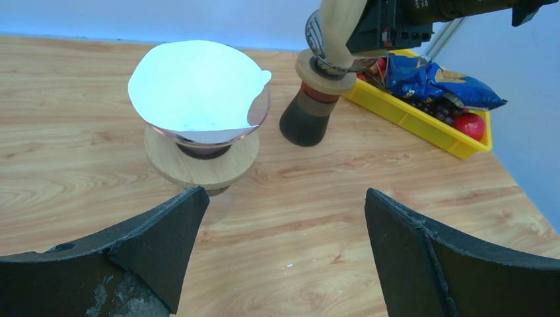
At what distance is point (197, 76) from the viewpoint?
0.240 m

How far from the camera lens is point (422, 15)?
29.4cm

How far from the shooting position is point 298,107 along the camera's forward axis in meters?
0.486

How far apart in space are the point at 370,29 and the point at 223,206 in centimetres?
30.4

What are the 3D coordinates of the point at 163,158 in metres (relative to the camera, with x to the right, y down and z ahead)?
(-0.119, -0.003, 0.277)

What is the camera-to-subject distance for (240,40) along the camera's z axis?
26.50 inches

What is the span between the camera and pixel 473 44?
77.3 cm

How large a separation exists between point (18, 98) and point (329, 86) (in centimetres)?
47.7

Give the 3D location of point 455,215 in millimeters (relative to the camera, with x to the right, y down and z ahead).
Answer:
(323, 103, 537)

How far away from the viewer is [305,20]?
0.681 m

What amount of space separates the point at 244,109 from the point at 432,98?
0.516 meters

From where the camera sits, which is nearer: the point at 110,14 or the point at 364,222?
the point at 364,222

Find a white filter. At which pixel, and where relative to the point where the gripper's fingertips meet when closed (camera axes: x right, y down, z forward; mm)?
(194, 82), offset (-74, -83, 86)

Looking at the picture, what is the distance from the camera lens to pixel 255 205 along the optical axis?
1.435ft

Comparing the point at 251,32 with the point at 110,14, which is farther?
the point at 251,32

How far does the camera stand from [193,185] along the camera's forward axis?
274 mm

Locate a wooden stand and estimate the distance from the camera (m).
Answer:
(199, 166), 0.284 m

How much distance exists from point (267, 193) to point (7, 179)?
0.343 m

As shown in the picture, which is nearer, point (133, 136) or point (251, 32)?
point (133, 136)
